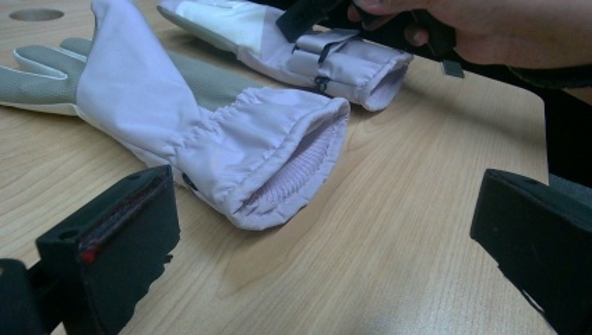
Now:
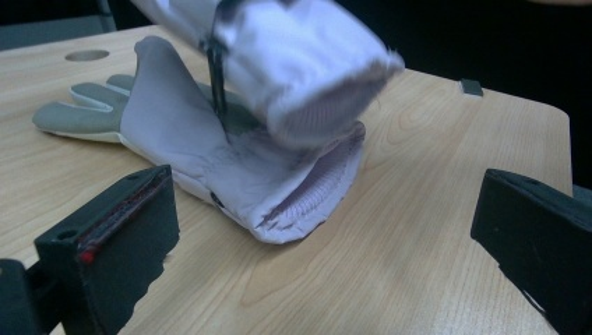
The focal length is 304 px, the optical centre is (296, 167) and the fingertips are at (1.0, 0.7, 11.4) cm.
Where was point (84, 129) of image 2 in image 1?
[32, 98]
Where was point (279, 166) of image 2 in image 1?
[259, 146]
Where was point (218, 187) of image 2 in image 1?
[190, 168]
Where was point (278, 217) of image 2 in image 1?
[257, 201]
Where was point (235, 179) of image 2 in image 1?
[209, 159]
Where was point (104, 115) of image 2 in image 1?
[56, 83]
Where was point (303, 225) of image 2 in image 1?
[284, 209]
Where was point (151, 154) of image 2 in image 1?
[114, 129]
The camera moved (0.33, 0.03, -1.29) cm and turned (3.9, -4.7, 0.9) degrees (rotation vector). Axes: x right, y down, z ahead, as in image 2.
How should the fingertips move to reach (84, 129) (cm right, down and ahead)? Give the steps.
Same point in image 1: (32, 98)
Lens distortion: small
With the camera's turn undone = (32, 98) rotated by (-3.9, 4.7, -0.9) degrees = (75, 127)
Parallax in x = 75 - 84 = -9 px, too small to triangulate
Depth ~ 22.0 cm
Right of the camera ~ -15.5 cm
Down from the camera ~ -2.8 cm
Offset = (right, down, depth) - fingertips = (-15.5, -2.8, 22.0) - (1.0, 0.7, 11.4) = (-16.5, -3.5, 10.6) cm
If I closed now, would that point be between the fingertips? no
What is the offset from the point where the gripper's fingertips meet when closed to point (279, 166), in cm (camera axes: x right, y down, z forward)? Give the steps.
Same point in image 1: (259, 146)
Lens distortion: small
With the camera's turn undone = (259, 146) rotated by (-3.9, 4.7, -0.9) degrees = (284, 167)
Parallax in x = 284 - 279 = 5 px, too small to triangulate
Depth ~ 18.5 cm
Right of the camera = (x - centre x) * depth / focal length = (279 - 296) * 18.5 / 304 = -1.0 cm
Down from the camera = (y - centre y) * depth / focal length = (166 - 167) * 18.5 / 304 = -0.1 cm
Offset = (right, down, depth) - fingertips = (-1.0, -0.1, 18.5) - (1.0, 0.7, 11.4) = (-2.0, -0.8, 7.1) cm
If I closed now, would that point be between the fingertips? no
